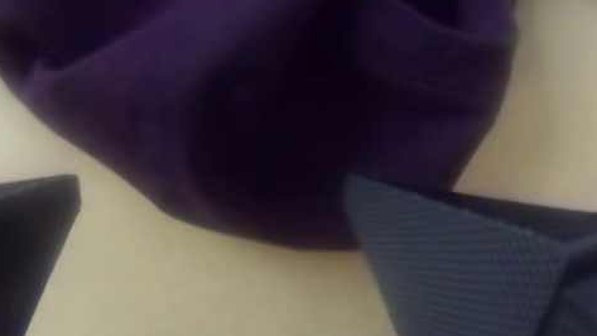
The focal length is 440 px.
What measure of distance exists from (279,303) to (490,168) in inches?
4.38

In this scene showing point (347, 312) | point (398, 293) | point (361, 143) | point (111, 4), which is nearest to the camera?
point (398, 293)

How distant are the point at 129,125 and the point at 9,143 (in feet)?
0.274

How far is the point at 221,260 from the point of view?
0.172 meters

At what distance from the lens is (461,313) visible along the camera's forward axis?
0.071 m

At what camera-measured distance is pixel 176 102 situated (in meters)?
0.112

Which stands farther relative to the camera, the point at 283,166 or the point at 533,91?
the point at 533,91

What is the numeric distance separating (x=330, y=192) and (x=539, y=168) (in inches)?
4.85

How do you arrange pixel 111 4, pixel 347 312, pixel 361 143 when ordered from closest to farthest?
pixel 111 4, pixel 361 143, pixel 347 312

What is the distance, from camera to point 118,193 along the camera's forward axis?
164mm

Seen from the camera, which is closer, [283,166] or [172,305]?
[283,166]

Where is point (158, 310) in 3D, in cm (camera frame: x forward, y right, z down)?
(16.9, -5.5, 6.2)

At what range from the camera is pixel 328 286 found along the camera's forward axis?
0.591 feet

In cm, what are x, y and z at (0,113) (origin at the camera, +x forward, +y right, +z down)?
(15.4, -12.7, -1.9)

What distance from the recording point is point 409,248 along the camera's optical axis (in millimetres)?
87

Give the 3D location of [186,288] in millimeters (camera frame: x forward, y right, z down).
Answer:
(171, -44, 51)

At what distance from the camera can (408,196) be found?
85mm

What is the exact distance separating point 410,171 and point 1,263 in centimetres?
12.5

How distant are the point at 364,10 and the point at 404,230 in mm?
74

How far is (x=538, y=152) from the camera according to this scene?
19.6cm

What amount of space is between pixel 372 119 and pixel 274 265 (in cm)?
7.2

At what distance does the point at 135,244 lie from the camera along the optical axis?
166 millimetres

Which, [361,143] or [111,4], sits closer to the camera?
[111,4]
